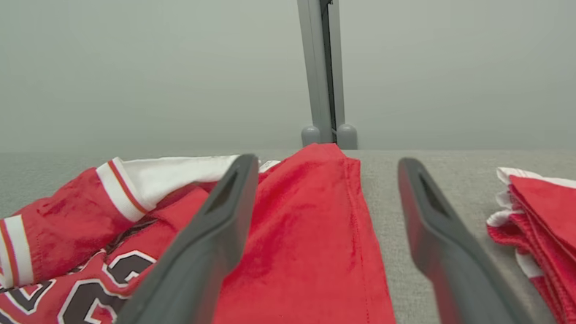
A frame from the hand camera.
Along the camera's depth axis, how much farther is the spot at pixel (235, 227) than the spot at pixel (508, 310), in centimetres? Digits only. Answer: 2.6
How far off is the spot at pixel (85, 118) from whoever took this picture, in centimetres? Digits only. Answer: 82.2
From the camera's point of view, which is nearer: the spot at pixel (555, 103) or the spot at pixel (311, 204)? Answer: spot at pixel (311, 204)
